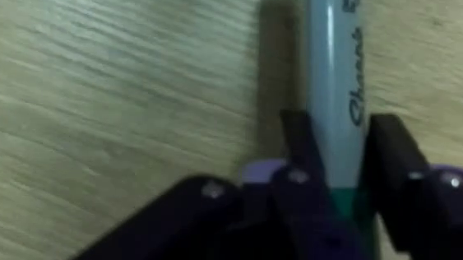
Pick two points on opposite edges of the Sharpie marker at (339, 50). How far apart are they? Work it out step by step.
Physical size ≈ 1.7 cm
Edges: (301, 52), (362, 49)
Size in pixels = √((362 - 301)² + (52 - 49)²) = 61 px
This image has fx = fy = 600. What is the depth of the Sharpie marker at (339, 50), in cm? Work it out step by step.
Depth = focal length × physical size / size in pixels = 600 × 1.7 / 61 = 16.7 cm
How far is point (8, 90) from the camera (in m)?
0.202
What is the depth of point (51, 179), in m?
0.200
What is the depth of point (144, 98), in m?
0.207
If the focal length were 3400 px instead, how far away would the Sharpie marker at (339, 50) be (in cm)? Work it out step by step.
Depth = focal length × physical size / size in pixels = 3400 × 1.7 / 61 = 94.8 cm
